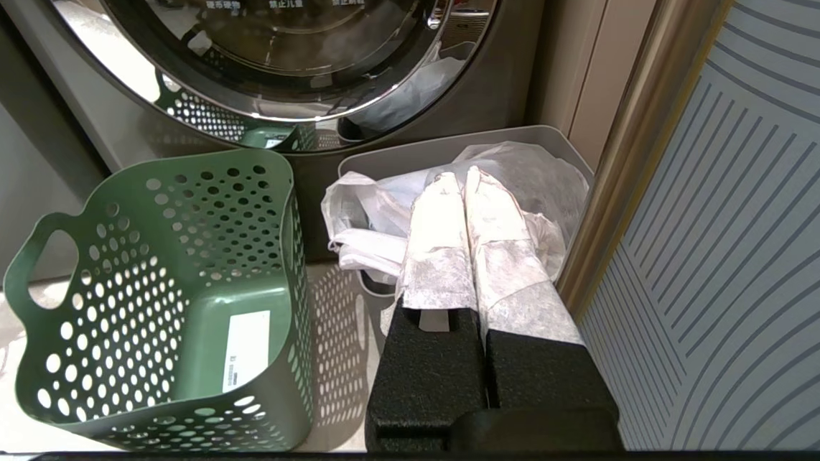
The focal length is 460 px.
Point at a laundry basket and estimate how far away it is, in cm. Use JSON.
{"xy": [178, 323], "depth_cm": 78.5}
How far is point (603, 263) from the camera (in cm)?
44.7
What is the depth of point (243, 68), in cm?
61.0
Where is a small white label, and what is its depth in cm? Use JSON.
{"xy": [248, 327], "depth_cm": 82.3}
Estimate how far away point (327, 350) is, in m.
0.794
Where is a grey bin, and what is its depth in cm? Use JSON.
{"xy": [382, 164], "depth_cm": 71.8}
